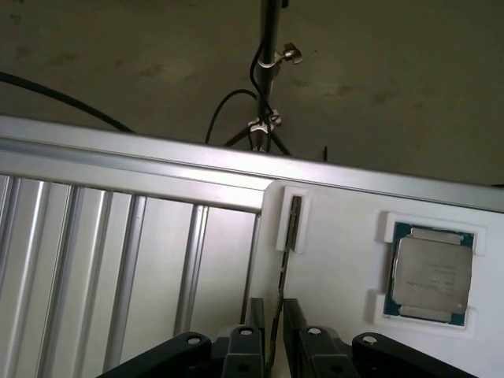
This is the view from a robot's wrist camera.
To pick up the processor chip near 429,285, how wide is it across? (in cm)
About 4.4 cm, judging by the image.
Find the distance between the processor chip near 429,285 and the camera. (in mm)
172 mm, roughly.
